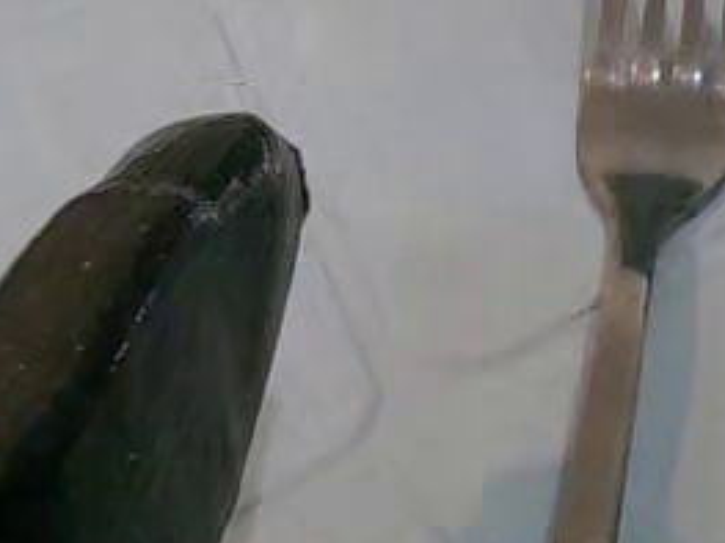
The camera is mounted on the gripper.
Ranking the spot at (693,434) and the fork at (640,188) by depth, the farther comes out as the fork at (640,188).
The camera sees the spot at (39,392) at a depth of 2.6 in.
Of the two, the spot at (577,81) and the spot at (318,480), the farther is the spot at (577,81).
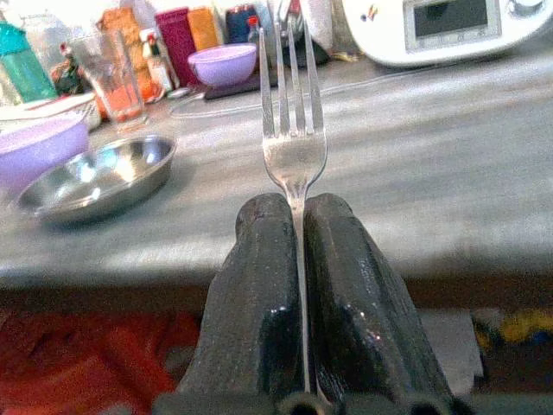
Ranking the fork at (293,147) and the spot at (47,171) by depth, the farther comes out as the spot at (47,171).
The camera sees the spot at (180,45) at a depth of 29.7 in.
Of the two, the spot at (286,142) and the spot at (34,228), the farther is the spot at (34,228).
